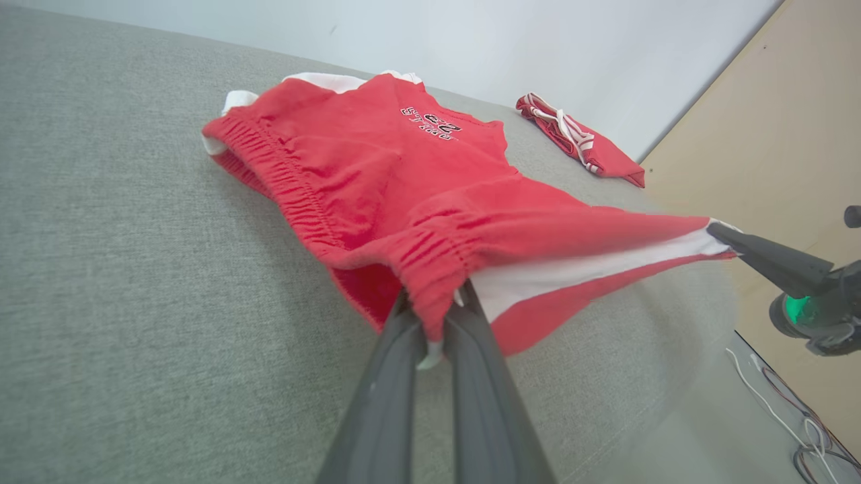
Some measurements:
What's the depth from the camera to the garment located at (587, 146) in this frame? The camera is 464 millimetres from the garment located at (587, 146).
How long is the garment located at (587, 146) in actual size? It comes to about 250 millimetres.
